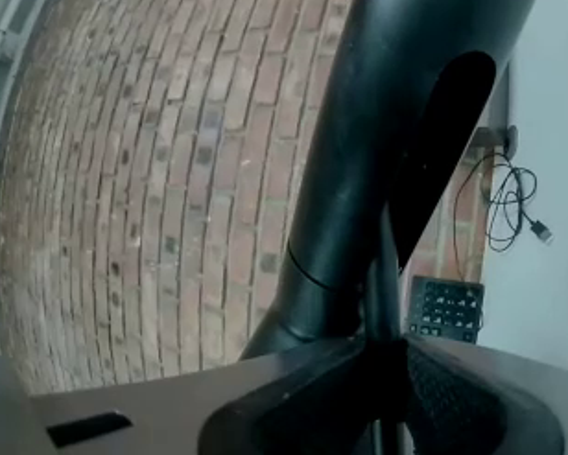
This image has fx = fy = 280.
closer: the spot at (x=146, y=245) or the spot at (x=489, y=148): the spot at (x=489, y=148)
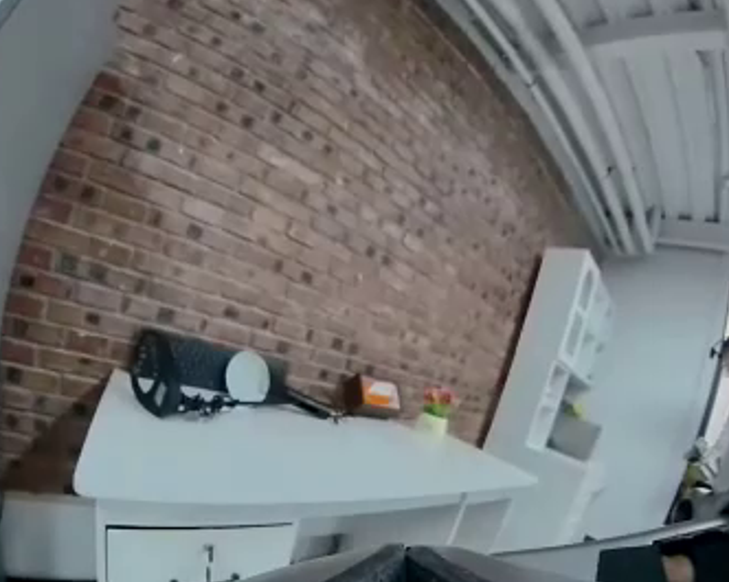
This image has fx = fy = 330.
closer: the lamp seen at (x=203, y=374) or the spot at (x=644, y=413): the lamp seen at (x=203, y=374)
